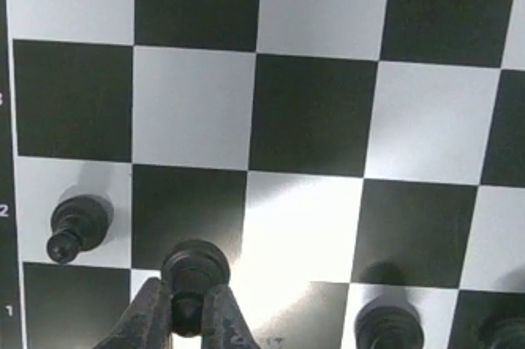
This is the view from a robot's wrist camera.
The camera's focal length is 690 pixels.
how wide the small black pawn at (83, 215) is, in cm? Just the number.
1.5
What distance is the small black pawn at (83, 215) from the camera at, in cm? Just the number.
18.6
